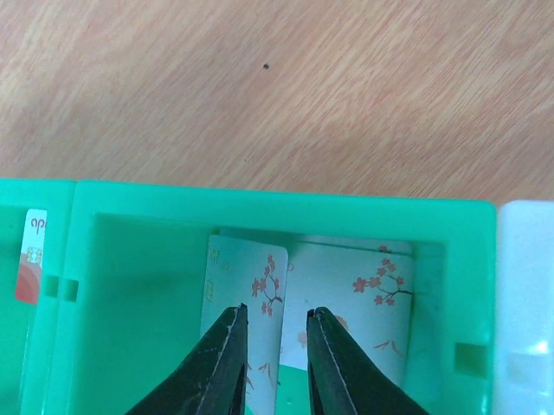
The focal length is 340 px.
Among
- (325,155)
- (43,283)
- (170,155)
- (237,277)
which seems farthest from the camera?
(170,155)

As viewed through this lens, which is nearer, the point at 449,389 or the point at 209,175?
the point at 449,389

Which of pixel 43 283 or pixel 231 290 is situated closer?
pixel 43 283

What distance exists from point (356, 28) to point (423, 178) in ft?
0.272

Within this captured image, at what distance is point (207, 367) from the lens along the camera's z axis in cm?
6.2

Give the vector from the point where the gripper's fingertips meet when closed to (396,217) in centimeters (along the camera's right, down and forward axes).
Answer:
(2.9, -3.1, -1.3)

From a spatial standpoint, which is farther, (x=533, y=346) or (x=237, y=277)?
(x=237, y=277)

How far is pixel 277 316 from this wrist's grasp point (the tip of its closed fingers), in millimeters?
33

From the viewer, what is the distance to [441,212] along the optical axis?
7.9 cm

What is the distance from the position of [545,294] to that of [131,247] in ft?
0.384

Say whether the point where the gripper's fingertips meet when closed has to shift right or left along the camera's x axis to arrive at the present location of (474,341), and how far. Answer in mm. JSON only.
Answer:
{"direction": "right", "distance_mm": 43}

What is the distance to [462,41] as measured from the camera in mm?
154

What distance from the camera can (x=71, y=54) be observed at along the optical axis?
22.6cm

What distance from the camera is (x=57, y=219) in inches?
4.29

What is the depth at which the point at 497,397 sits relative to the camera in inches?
2.80

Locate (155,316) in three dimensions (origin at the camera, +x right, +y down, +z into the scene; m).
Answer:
(-0.047, 0.044, 0.135)

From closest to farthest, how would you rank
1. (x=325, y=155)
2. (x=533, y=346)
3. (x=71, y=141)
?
(x=533, y=346) < (x=325, y=155) < (x=71, y=141)

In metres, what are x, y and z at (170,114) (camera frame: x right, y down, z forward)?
(-0.060, -0.052, 0.197)

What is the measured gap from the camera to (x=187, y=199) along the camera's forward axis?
0.322 feet

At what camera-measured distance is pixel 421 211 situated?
81 millimetres

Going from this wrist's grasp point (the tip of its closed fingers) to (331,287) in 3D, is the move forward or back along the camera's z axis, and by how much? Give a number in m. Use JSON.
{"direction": "forward", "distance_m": 0.050}

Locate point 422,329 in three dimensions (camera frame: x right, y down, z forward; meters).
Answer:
(0.056, 0.047, 0.128)

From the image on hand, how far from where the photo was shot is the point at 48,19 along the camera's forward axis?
0.237 m

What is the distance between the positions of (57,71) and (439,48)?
0.774ft

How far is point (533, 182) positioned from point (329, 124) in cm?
9.1

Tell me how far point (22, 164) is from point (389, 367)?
0.255m

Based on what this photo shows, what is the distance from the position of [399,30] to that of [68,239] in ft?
0.548
